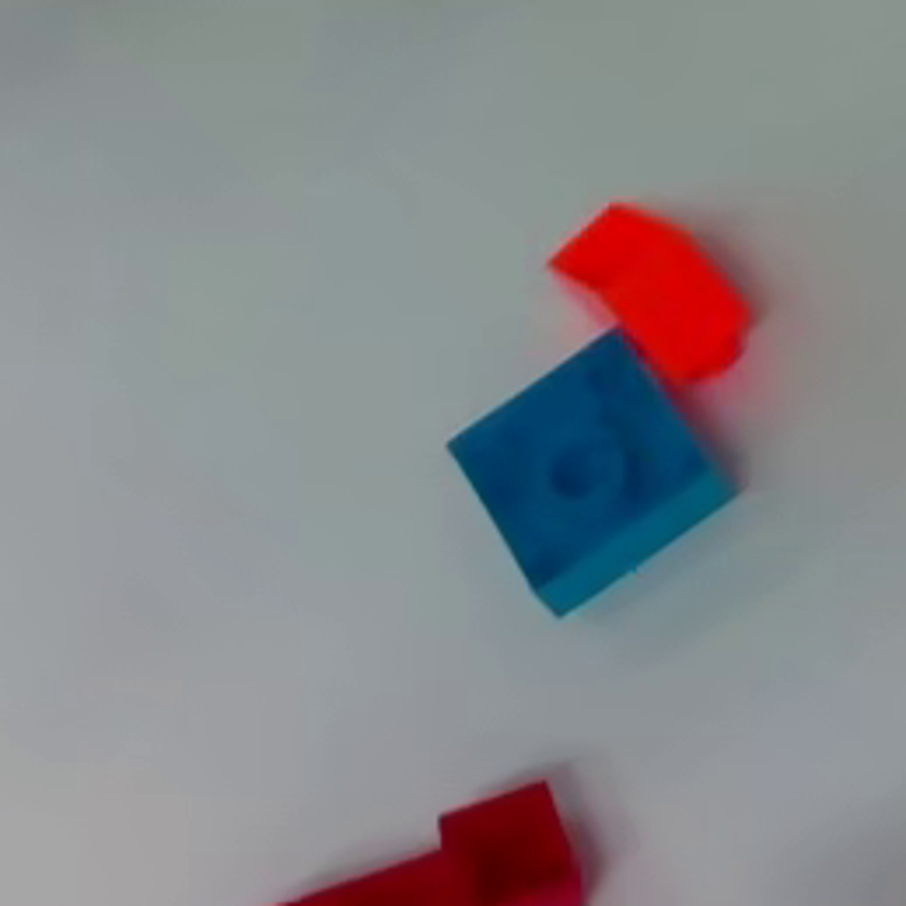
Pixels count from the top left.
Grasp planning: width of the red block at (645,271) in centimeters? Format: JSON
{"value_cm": 1.8}
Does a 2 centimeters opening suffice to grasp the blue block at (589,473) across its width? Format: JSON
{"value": false}
